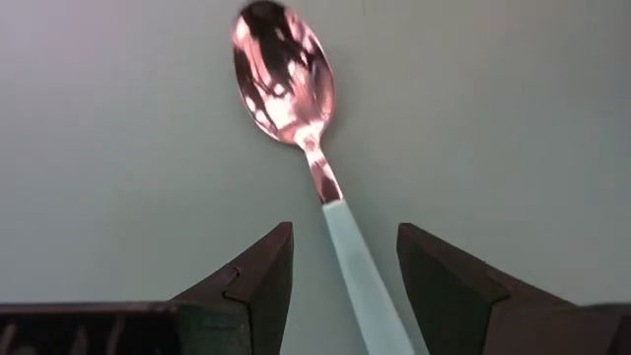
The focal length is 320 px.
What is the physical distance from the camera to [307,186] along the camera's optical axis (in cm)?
14.0

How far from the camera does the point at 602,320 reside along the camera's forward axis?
0.038 m

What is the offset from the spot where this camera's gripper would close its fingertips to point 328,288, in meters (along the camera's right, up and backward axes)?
(-0.005, -0.028, -0.030)

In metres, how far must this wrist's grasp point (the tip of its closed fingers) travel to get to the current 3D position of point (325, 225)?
0.031

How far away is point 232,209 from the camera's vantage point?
0.142 m

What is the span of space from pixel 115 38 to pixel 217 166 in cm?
7.6

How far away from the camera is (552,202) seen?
5.48 inches

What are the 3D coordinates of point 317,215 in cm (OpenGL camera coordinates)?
(0.0, -1.5, -14.0)

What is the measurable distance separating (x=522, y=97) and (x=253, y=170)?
0.124 meters

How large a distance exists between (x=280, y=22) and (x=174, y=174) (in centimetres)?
8.0

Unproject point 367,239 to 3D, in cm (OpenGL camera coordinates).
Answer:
(2.1, -2.6, -14.0)

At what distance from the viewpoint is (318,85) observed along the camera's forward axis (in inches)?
4.99

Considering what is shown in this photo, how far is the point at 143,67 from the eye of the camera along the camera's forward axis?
14.5 centimetres

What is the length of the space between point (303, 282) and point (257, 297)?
81 mm

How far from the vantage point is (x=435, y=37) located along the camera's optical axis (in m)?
0.142

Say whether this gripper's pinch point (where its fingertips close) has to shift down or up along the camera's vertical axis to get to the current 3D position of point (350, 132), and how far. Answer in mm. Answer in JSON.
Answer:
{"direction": "up", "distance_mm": 40}

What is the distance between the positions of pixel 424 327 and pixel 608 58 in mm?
147

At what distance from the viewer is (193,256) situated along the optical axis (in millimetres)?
142

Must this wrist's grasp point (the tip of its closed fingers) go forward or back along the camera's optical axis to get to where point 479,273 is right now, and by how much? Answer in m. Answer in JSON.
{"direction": "back", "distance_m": 0.040}

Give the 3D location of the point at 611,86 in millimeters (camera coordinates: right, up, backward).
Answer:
(130, 42, -140)

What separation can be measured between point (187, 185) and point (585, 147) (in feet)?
0.581

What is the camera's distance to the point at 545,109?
5.52 inches
